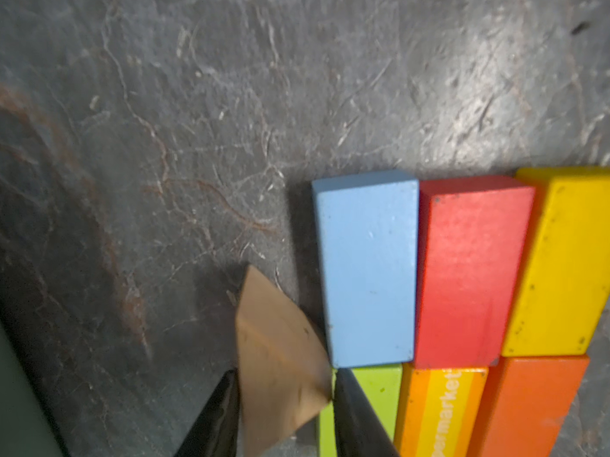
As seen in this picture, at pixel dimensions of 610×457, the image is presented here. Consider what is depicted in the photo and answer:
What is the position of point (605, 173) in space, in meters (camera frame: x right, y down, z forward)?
(0.085, -0.015, 0.089)

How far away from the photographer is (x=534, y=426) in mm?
120

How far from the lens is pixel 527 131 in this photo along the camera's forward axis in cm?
9.4

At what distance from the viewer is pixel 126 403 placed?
0.12 meters

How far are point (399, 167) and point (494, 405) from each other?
0.09 meters

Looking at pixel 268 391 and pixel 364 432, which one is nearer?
pixel 364 432

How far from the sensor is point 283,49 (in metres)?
0.08

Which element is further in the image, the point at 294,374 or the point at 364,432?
the point at 294,374

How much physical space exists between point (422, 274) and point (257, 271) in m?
0.05

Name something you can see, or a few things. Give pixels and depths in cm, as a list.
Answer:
- tan prism (271, 332): 9.1 cm
- worktop (136, 107): 8.4 cm
- green block (379, 390): 10.9 cm
- blue block (365, 264): 9.0 cm

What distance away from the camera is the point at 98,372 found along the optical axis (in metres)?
0.12

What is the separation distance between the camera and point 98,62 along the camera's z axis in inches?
3.10

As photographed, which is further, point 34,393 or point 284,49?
point 34,393

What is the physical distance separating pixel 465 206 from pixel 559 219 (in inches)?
1.11

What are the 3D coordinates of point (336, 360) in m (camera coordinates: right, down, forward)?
(0.011, 0.043, 0.102)

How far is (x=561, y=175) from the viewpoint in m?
0.09

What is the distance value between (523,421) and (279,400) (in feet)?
0.32

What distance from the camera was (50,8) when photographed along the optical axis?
73mm
